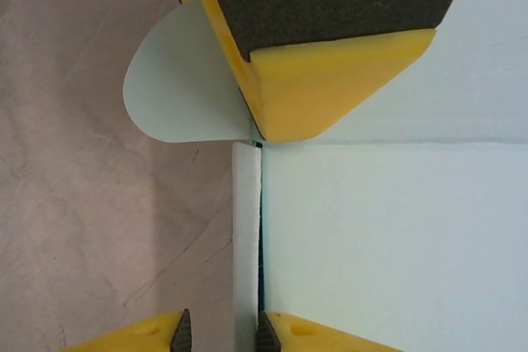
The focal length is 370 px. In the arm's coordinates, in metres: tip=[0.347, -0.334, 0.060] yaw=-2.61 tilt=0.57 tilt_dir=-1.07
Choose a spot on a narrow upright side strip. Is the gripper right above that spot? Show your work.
Narrow upright side strip: pixel (247, 248)
Where the gripper would land: (223, 302)
Error right in the picture ≈ 0.005 m
Error up in the picture ≈ 0.021 m
Picture right, in the arm's axes = (cos(yaw), sin(yaw)) = (cos(-2.61), sin(-2.61)) = (-0.862, -0.507)
Picture up, in the arm's axes = (-sin(yaw), cos(yaw)) = (0.507, -0.862)
Move = error right × picture right + error up × picture up = 0.005 × (-0.862, -0.507) + 0.021 × (0.507, -0.862) = (0.006, -0.021) m
Goal = tip + move = (0.347, -0.334) + (0.006, -0.021) = (0.353, -0.355) m
Distance to move = √(0.006² + (-0.021)²) = 0.022 m
Lined up (within 0.02 m)? 0.022 ≥ 0.02, so no
